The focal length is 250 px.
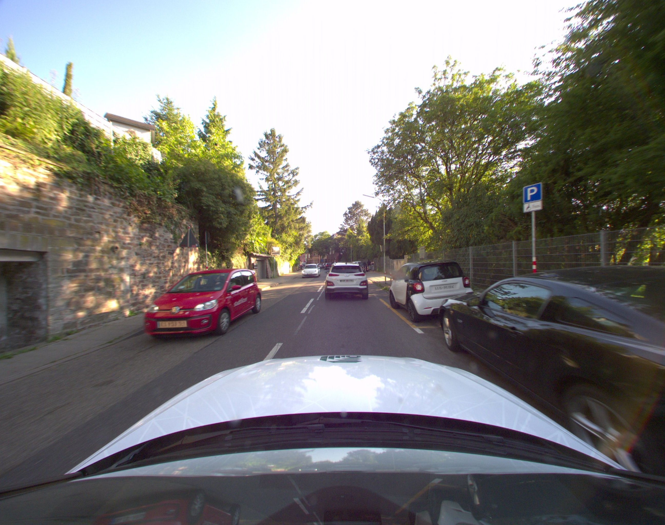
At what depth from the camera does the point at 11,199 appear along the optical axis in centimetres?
476

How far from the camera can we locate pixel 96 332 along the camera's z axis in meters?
5.91

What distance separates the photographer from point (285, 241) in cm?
3486

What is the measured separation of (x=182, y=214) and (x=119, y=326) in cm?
518

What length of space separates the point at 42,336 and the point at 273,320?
193 inches

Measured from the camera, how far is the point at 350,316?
7.11m

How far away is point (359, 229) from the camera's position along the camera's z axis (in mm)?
52654

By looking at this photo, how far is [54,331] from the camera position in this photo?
216 inches

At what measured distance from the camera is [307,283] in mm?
19584

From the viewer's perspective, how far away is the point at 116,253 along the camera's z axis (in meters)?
7.05

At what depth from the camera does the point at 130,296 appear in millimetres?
7563

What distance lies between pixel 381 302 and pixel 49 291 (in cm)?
903

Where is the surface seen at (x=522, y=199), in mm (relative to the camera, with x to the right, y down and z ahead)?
(4851, -1595, 6506)

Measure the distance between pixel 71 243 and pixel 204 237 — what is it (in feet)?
26.0

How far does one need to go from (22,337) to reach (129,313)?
2.09 m

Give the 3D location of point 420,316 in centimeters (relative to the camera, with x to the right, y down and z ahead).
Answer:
(218, 144, 651)

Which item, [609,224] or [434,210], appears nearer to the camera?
[609,224]

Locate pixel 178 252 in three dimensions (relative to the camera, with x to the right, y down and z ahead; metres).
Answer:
(-6.27, -0.33, 9.81)

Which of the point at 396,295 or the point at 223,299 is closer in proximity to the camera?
the point at 223,299

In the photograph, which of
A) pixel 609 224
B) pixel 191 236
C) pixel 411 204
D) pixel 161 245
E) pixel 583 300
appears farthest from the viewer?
pixel 411 204

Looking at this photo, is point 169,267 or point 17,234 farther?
point 169,267

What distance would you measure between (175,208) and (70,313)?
4959 millimetres

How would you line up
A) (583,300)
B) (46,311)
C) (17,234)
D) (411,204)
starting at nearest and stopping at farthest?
(583,300), (17,234), (46,311), (411,204)
